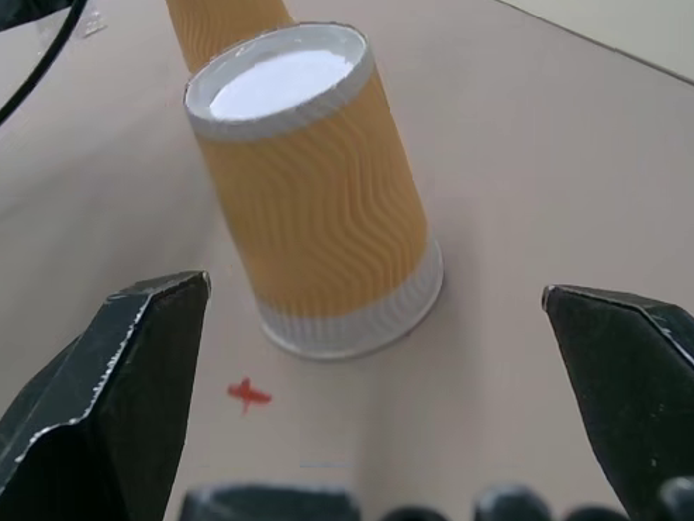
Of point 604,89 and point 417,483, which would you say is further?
point 604,89

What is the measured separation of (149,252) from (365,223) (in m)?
0.13

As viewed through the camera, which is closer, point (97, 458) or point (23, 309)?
point (97, 458)

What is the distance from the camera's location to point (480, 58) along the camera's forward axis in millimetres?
309

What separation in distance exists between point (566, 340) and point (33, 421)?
8.1 cm

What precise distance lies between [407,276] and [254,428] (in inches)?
2.71

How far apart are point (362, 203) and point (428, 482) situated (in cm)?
7.9

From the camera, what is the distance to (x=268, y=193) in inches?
5.92

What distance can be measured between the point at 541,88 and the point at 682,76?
60 mm

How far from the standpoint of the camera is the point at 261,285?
0.575 feet

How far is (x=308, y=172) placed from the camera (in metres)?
0.15

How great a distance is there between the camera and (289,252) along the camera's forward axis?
0.524ft

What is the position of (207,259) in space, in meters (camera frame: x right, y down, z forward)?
(-0.060, 0.000, 0.237)

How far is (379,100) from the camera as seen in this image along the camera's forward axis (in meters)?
0.16

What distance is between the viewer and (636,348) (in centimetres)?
7.6

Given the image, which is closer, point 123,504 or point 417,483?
point 123,504

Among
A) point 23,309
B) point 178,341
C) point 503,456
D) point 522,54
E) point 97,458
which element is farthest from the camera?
point 522,54

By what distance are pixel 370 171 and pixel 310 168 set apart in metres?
0.02

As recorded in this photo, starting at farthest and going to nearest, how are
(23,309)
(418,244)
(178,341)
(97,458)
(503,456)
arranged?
1. (23,309)
2. (418,244)
3. (503,456)
4. (178,341)
5. (97,458)

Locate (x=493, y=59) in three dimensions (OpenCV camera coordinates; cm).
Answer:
(8.0, -10.9, 30.4)

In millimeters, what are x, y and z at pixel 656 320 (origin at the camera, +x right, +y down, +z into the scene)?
(41, 8, 74)

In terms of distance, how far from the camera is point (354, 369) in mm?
183

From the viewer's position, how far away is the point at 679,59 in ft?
0.86
